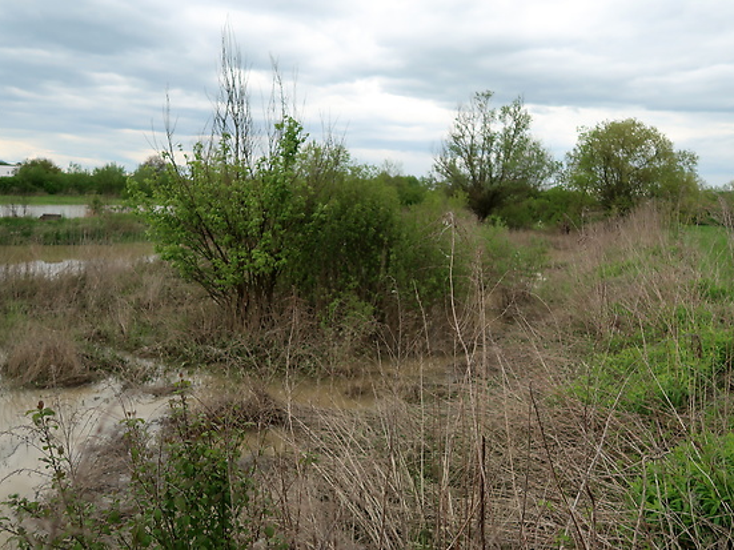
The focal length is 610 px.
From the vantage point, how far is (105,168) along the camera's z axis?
40.2 metres

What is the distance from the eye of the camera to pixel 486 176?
3388 centimetres

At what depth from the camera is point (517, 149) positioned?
33.8 meters

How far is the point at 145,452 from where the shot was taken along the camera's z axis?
3.51 metres

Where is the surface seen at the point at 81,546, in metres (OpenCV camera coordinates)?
(-1.06, 1.01, 2.30)

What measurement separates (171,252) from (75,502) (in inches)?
239

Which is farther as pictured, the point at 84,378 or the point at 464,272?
the point at 464,272

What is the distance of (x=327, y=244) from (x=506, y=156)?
27.1 m

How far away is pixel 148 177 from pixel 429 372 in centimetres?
513

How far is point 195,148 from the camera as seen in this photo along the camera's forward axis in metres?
8.60

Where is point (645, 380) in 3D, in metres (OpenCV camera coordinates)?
(2.40, 0.91, 5.16)

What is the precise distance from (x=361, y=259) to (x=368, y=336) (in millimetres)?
1135

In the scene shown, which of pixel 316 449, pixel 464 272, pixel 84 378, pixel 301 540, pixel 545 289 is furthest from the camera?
pixel 545 289

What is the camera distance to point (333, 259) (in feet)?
29.3

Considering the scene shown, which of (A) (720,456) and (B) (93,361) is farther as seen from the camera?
(B) (93,361)

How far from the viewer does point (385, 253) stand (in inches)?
346

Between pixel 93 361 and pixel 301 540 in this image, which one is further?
pixel 93 361

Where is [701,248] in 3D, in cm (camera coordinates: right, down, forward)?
(501, -40, 896)

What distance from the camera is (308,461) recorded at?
10.4ft

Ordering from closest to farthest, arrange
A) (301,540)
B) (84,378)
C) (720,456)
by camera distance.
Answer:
(301,540) → (720,456) → (84,378)

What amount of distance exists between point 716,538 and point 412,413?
272cm

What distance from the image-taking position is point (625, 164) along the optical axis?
3059cm

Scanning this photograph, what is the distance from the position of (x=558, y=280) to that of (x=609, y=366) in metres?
6.38
